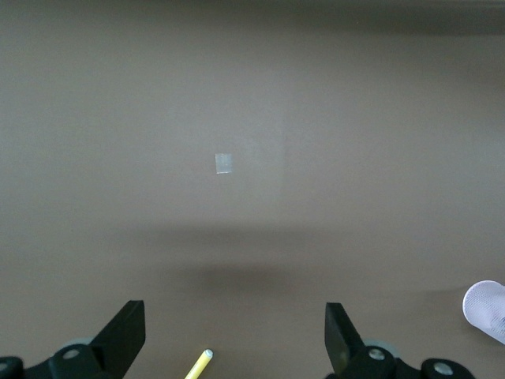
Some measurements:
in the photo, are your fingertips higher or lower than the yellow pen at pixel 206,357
In the photo, the fingertips appear higher than the yellow pen at pixel 206,357.

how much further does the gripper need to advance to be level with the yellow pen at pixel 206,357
11.4 inches ahead.

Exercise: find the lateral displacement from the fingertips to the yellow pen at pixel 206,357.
It comes to 2.6 inches to the left.

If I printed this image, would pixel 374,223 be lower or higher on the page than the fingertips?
In the image, pixel 374,223 appears higher than the fingertips.

